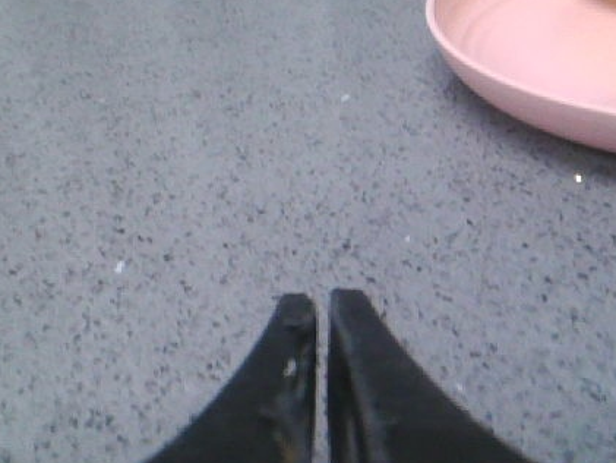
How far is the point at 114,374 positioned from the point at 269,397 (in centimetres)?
11.9

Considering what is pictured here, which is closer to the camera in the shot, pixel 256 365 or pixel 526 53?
pixel 256 365

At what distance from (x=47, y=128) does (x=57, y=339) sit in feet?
0.427

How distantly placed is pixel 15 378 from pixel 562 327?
5.54 inches

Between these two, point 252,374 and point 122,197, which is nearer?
point 252,374

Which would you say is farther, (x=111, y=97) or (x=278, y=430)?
(x=111, y=97)

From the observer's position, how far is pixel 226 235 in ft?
0.759

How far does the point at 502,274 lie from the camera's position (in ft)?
0.670

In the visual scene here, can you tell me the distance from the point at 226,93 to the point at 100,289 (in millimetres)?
127

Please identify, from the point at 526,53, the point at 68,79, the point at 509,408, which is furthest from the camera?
the point at 68,79

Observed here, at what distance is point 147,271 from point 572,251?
126mm

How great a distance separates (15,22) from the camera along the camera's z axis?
412mm

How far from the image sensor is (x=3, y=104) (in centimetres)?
32.4

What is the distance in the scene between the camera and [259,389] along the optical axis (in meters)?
0.083

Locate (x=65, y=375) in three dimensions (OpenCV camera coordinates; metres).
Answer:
(-0.062, 0.037, 0.190)

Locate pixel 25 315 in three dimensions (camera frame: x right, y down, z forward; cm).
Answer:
(-8.0, 2.4, 21.0)

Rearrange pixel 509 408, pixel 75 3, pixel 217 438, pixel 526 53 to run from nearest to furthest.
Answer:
pixel 217 438 < pixel 509 408 < pixel 526 53 < pixel 75 3

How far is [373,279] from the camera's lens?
0.682 ft

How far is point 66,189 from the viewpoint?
262 millimetres

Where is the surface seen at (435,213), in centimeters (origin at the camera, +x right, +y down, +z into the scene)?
(4.1, -0.6, 22.9)

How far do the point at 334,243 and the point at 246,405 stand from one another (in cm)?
14.5

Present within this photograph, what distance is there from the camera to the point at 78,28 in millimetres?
394

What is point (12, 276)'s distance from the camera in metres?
0.225
